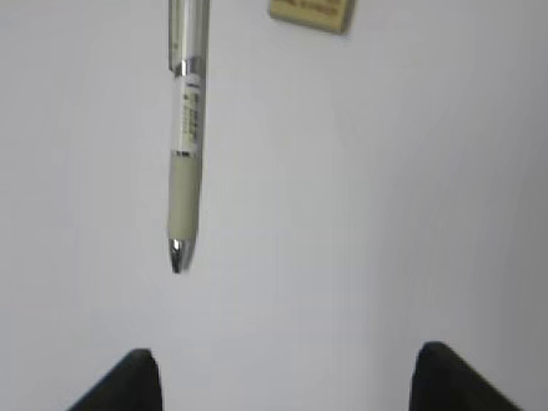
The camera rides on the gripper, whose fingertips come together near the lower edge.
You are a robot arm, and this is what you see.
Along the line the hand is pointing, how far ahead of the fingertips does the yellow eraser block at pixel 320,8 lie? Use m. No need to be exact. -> 0.16 meters or so.
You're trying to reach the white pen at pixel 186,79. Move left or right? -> Left, as far as I can tell.
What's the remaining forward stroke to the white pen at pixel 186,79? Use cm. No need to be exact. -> 17 centimeters in the pointing direction.
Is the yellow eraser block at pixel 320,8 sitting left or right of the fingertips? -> Right.
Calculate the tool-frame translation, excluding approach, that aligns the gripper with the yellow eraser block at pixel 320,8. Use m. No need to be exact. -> It's 0.02 meters to the right and 0.07 meters up.
